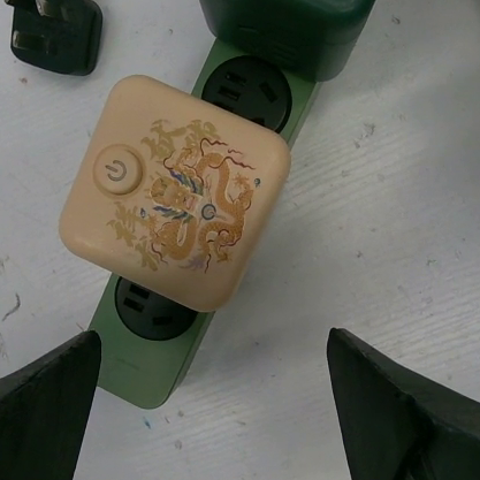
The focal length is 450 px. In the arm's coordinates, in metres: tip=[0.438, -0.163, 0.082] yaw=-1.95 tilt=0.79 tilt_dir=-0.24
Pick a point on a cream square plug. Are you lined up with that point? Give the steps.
Cream square plug: pixel (173, 206)
Spot straight below the gripper: (240, 303)
Offset right in the picture ≈ -0.009 m
Offset up in the picture ≈ 0.042 m
Picture right, in the arm's axes = (cos(yaw), sin(yaw)) = (cos(-1.95), sin(-1.95)) = (-0.370, -0.929)
Picture up, in the arm's axes = (-sin(yaw), cos(yaw)) = (0.929, -0.370)
Move = offset right × picture right + offset up × picture up = -0.009 × (-0.370, -0.929) + 0.042 × (0.929, -0.370) = (0.042, -0.007) m
Target = tip + move = (0.438, -0.163) + (0.042, -0.007) = (0.480, -0.170) m
Distance to move = √(0.042² + (-0.007)²) = 0.043 m
Lined up (within 0.02 m)? 0.043 ≥ 0.02, so no
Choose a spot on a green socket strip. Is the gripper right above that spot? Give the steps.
Green socket strip: pixel (146, 350)
Spot straight below the gripper: (240, 303)
Offset right in the picture ≈ -0.037 m
Offset up in the picture ≈ -0.017 m
Picture right, in the arm's axes = (cos(yaw), sin(yaw)) = (cos(-1.95), sin(-1.95)) = (-0.370, -0.929)
Picture up, in the arm's axes = (-sin(yaw), cos(yaw)) = (0.929, -0.370)
Move = offset right × picture right + offset up × picture up = -0.037 × (-0.370, -0.929) + (-0.017) × (0.929, -0.370) = (-0.002, 0.041) m
Target = tip + move = (0.438, -0.163) + (-0.002, 0.041) = (0.436, -0.122) m
Distance to move = √((-0.002)² + 0.041²) = 0.041 m
Lined up (within 0.02 m)? 0.041 ≥ 0.02, so no
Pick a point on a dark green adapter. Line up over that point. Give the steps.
Dark green adapter: pixel (284, 22)
Spot straight below the gripper: (240, 303)
Offset right in the picture ≈ 0.021 m
Offset up in the picture ≈ 0.098 m
Picture right, in the arm's axes = (cos(yaw), sin(yaw)) = (cos(-1.95), sin(-1.95)) = (-0.370, -0.929)
Picture up, in the arm's axes = (-sin(yaw), cos(yaw)) = (0.929, -0.370)
Move = offset right × picture right + offset up × picture up = 0.021 × (-0.370, -0.929) + 0.098 × (0.929, -0.370) = (0.083, -0.056) m
Target = tip + move = (0.438, -0.163) + (0.083, -0.056) = (0.521, -0.219) m
Distance to move = √(0.083² + (-0.056)²) = 0.100 m
Lined up already (within 0.02 m)? 0.100 ≥ 0.02, so no
